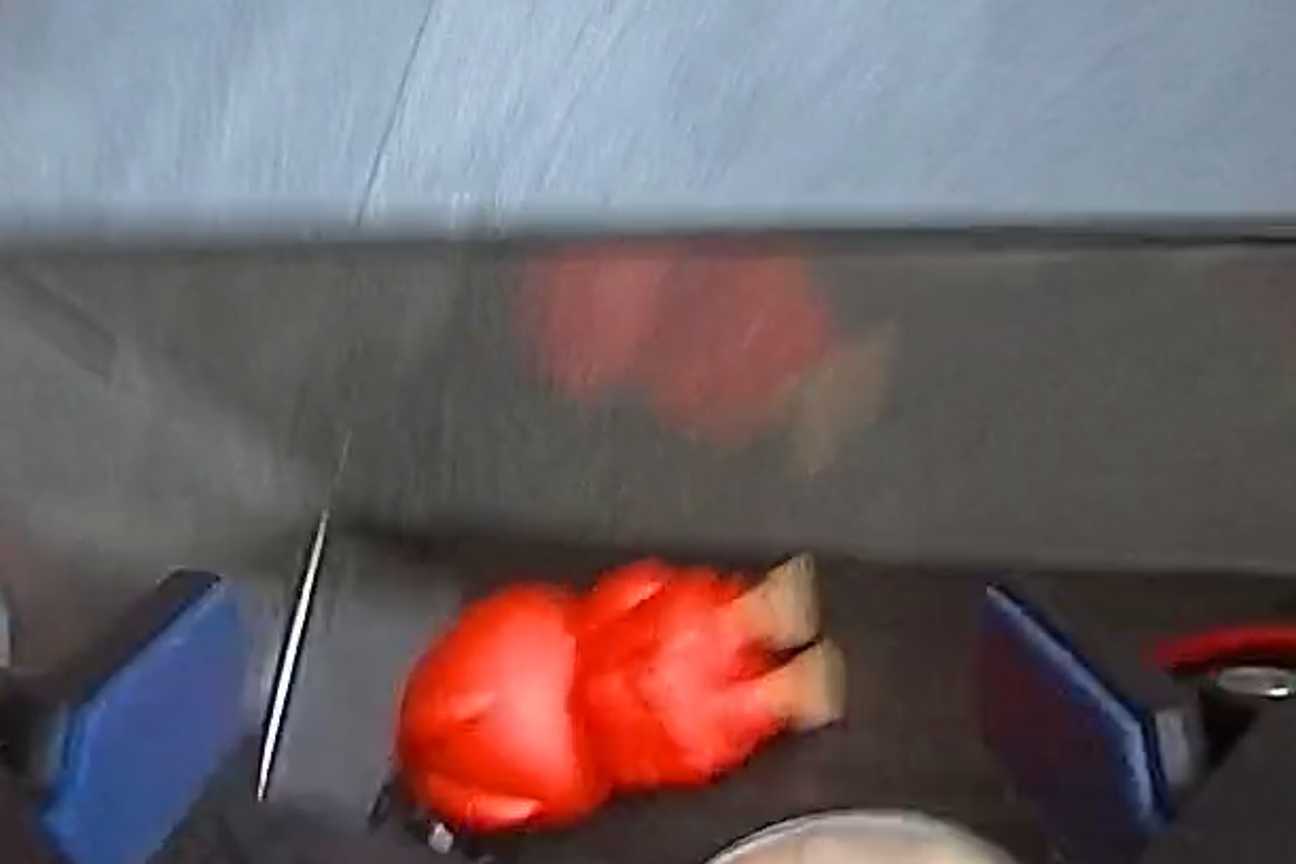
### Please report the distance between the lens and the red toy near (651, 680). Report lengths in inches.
12.7 inches.

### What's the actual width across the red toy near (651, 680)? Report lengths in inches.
Approximately 1.7 inches.

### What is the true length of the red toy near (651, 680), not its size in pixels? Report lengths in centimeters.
close to 9.5 centimeters

